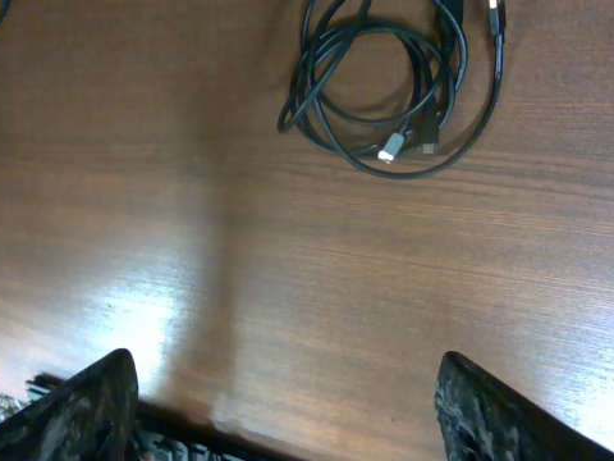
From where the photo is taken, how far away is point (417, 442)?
415 millimetres

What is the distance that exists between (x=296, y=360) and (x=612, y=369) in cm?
27.7

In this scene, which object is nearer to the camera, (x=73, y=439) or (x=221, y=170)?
(x=73, y=439)

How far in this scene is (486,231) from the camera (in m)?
0.355

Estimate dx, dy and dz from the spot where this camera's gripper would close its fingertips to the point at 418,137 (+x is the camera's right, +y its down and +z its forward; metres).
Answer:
(0.099, -0.113, 0.259)

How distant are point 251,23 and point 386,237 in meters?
0.239

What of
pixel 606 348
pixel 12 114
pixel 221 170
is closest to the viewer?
pixel 606 348

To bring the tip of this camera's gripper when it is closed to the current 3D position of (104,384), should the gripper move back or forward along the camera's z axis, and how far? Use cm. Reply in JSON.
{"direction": "back", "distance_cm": 1.9}

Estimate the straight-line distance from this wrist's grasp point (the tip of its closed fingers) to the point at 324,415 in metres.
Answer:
0.389

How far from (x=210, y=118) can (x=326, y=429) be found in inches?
13.92

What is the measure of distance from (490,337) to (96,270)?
0.463 meters

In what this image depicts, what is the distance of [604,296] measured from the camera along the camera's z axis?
0.335 m

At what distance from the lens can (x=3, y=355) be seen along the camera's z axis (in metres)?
0.636

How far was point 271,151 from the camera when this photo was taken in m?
0.409

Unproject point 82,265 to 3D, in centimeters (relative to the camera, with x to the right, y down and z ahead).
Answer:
(-29.7, 4.7, 53.3)

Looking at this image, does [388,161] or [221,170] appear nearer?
[388,161]

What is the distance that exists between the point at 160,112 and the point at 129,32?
9.3 centimetres

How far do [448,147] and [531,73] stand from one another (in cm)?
7.9

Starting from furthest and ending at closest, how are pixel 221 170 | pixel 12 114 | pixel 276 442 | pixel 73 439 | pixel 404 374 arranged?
1. pixel 12 114
2. pixel 276 442
3. pixel 221 170
4. pixel 404 374
5. pixel 73 439

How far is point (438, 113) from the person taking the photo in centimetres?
34.6

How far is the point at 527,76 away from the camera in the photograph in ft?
1.061

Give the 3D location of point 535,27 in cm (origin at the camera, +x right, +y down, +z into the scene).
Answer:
(17.0, -15.2, 31.6)

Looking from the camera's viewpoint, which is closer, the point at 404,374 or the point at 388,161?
the point at 388,161

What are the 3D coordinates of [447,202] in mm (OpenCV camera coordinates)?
(119, -24, 362)

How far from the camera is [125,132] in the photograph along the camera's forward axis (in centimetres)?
46.6

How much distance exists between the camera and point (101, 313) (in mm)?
538

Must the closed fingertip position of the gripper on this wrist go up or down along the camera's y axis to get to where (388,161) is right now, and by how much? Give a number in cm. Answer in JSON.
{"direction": "up", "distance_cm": 9.4}
